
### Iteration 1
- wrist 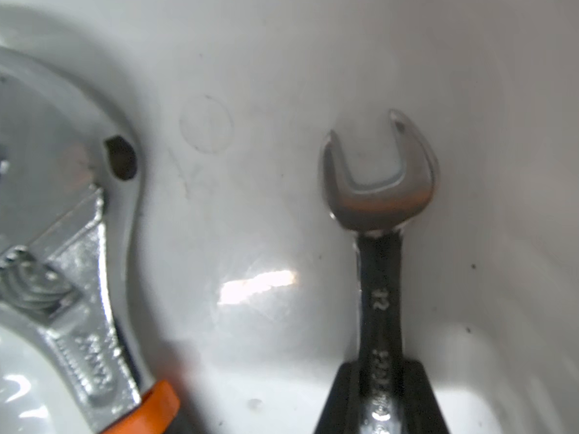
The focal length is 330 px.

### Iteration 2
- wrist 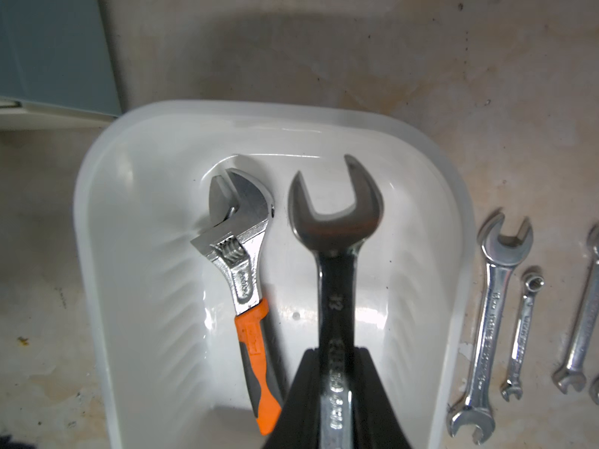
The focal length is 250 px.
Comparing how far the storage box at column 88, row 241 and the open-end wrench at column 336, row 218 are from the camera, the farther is the storage box.
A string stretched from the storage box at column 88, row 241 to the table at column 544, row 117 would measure 0.241 m.
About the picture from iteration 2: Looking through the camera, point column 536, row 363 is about 0.171 m away.

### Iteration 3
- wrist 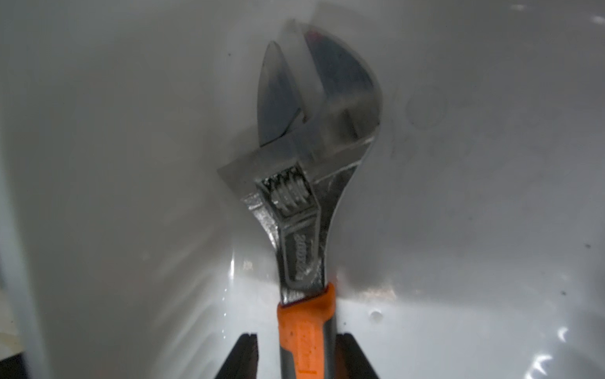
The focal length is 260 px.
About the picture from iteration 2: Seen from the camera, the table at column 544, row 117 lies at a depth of 0.136 m.
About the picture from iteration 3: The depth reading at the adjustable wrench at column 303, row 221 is 0.095 m.
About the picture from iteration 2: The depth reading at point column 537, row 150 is 0.140 m.
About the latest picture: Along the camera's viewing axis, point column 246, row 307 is 0.117 m out.
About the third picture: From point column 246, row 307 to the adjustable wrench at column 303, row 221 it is 0.052 m.
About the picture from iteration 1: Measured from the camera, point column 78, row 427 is 0.101 m away.
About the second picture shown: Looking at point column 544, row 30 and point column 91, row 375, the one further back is point column 91, row 375.
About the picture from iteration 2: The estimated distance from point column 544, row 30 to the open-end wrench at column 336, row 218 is 0.170 m.
